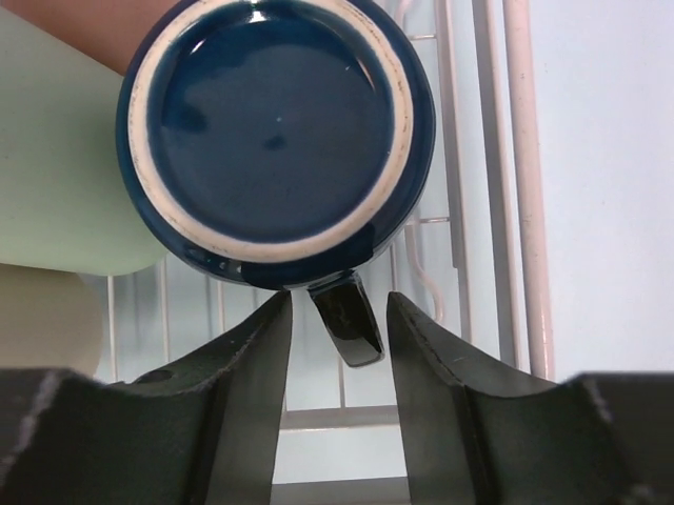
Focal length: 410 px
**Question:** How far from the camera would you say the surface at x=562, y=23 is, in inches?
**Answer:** 8.6 in or so.

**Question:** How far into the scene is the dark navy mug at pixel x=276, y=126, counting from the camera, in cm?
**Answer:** Roughly 11.7 cm from the viewpoint.

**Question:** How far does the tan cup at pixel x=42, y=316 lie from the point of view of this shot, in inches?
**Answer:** The depth is 6.1 in.

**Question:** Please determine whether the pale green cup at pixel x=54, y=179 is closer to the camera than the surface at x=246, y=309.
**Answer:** yes

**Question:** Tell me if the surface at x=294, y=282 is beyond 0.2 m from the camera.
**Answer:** no

